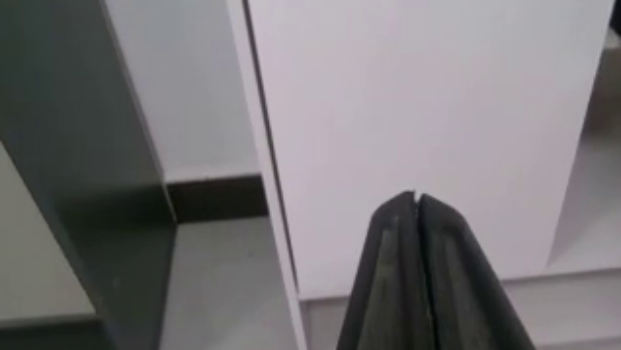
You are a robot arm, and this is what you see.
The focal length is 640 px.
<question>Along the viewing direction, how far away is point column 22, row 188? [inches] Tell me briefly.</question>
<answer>Point column 22, row 188 appears at a camera distance of 18.9 in.</answer>
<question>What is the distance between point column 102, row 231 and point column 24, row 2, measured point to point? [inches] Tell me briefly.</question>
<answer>The distance separating point column 102, row 231 and point column 24, row 2 is roughly 7.9 in.</answer>
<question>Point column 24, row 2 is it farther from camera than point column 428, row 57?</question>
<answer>yes</answer>
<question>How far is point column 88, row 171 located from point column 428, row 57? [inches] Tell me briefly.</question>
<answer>The Euclidean distance from point column 88, row 171 to point column 428, row 57 measures 12.7 in.</answer>
